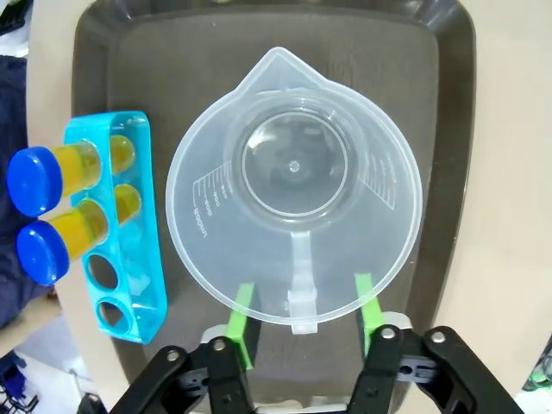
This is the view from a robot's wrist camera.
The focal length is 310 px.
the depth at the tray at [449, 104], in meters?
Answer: 0.190
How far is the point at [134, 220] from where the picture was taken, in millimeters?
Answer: 210
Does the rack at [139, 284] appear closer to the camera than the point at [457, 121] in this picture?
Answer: No
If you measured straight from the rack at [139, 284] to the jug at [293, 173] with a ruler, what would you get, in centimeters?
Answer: 14.0
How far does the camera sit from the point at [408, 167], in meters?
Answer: 0.099
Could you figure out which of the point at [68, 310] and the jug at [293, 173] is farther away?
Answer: point at [68, 310]
